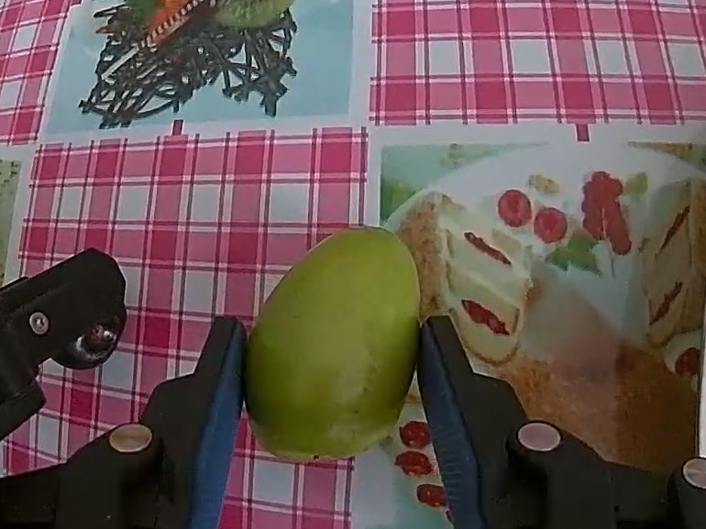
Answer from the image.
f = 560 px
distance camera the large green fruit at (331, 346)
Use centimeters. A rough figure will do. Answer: 11 centimeters
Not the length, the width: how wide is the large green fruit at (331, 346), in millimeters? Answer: 35 millimeters
